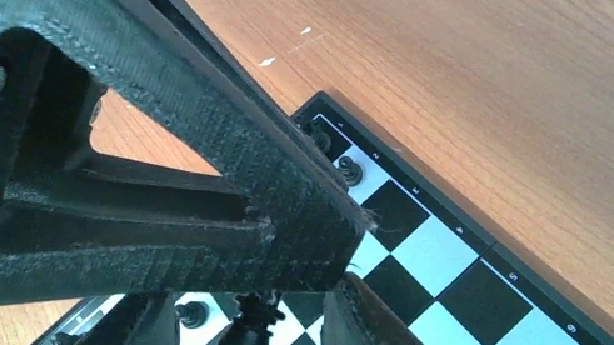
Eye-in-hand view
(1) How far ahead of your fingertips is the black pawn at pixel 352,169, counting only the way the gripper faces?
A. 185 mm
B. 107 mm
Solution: A
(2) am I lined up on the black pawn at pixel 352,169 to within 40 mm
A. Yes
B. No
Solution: B
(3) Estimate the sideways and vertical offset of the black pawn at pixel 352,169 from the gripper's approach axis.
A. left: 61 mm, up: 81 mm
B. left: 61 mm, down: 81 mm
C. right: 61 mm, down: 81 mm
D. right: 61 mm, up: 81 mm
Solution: C
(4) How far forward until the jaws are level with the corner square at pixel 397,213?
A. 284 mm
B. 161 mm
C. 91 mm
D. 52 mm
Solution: B
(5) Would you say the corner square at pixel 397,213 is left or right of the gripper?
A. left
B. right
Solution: B
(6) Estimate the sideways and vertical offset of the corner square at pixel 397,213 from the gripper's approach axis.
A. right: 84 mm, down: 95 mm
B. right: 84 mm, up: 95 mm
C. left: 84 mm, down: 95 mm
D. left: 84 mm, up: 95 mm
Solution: A
